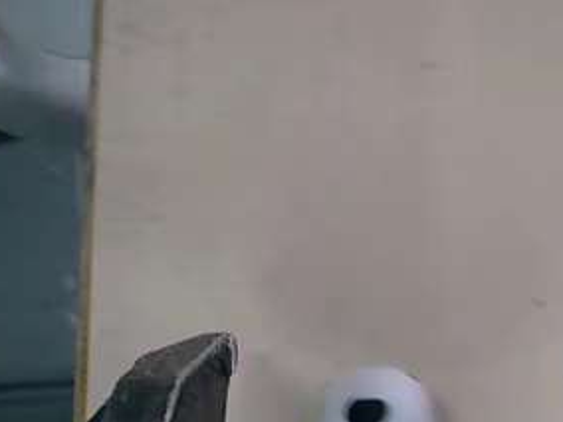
Operator: i need the depth for the point at 409,228
Use inches. Format: JSON
Robot: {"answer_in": 4.5}
Operator: How far away does the point at 322,66 sit from the point where this was shot? Use inches. Format: JSON
Robot: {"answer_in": 4.7}
Operator: Is it the point at 46,6 or the point at 280,121 that's farther from the camera? Format: JSON
Robot: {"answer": "point at 46,6"}
Operator: Give me the depth of the point at 365,185. Use inches. Format: JSON
Robot: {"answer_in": 4.6}
Operator: From where this photo was taken, how far away is the point at 141,258? Use inches. Format: JSON
Robot: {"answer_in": 4.7}
